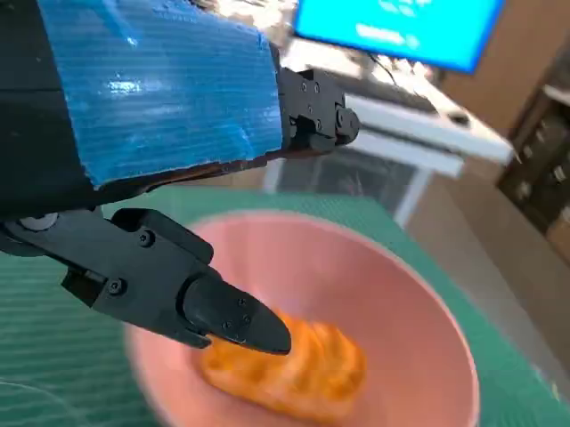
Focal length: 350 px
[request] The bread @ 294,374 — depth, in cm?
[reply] 21.2 cm
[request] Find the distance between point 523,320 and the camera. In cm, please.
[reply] 157.0 cm
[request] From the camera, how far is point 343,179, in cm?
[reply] 143.3 cm
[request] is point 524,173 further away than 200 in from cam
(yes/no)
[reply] no
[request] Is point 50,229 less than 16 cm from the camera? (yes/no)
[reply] yes
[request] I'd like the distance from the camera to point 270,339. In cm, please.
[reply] 11.5 cm
